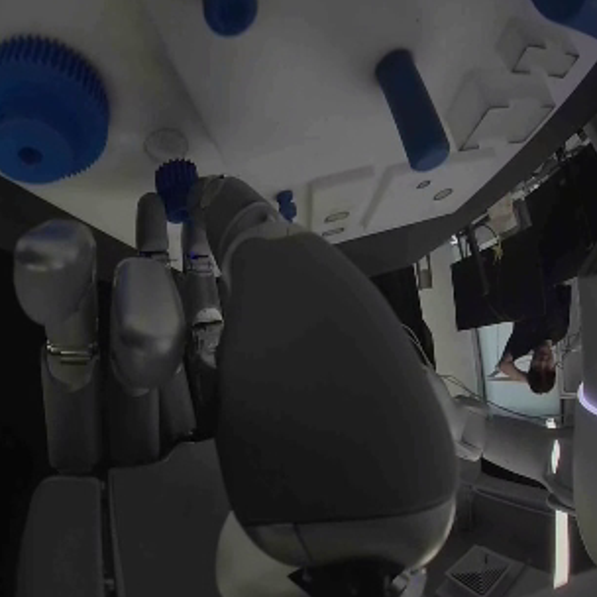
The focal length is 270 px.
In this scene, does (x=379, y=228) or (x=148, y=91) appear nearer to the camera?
(x=148, y=91)

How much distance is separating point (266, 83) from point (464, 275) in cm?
170.9

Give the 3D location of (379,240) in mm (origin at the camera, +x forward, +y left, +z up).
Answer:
(411, -131, 72)

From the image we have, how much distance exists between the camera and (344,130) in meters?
0.146

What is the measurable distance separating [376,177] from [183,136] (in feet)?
0.507

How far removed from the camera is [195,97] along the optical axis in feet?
0.266

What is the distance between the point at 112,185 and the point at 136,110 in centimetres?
5.6

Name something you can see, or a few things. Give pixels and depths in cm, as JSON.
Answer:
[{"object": "large blue gear", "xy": [34, 107], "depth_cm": 4.8}]

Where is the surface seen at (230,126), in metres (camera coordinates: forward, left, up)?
(0.101, 0.027, 0.060)

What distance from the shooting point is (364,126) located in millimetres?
147

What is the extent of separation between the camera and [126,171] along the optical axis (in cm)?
12.0

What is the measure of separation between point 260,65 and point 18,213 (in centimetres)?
17.4

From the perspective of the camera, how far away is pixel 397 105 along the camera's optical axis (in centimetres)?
8.7

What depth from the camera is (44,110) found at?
0.168ft

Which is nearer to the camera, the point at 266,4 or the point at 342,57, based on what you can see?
the point at 266,4

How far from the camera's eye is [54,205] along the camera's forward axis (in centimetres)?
11.5

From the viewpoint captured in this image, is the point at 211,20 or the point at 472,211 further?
the point at 472,211

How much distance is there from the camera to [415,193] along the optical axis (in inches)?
9.36
